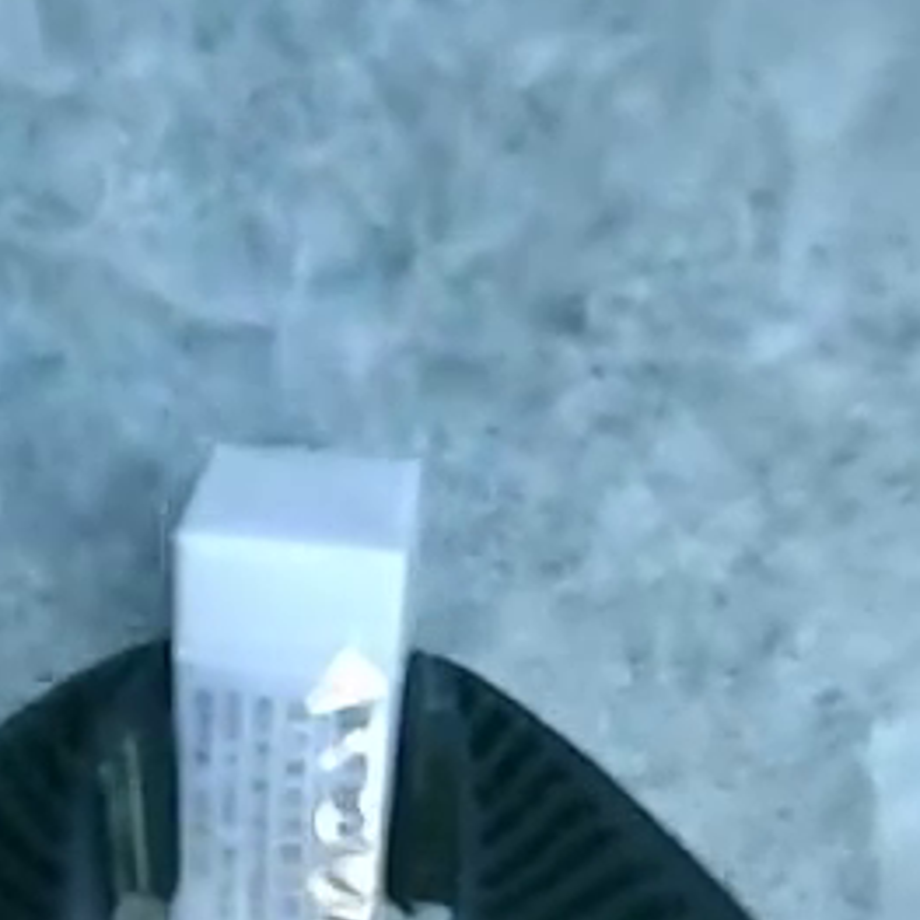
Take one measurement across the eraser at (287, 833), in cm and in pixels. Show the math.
Real size ~ 1.5 cm
Endpoints: (181, 825), (386, 842)
Size in the image = sqrt((386 - 181)**2 + (842 - 825)**2) = 206 px
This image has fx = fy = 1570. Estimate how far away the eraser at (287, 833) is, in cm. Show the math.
Depth = focal length * real size / size in the image = 1570 * 1.5 / 206 = 11.4 cm
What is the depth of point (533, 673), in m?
0.133
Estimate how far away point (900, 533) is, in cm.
12.8
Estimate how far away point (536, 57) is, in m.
0.113
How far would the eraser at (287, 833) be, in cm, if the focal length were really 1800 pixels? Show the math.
Depth = focal length * real size / size in the image = 1800 * 1.5 / 206 = 13.1 cm
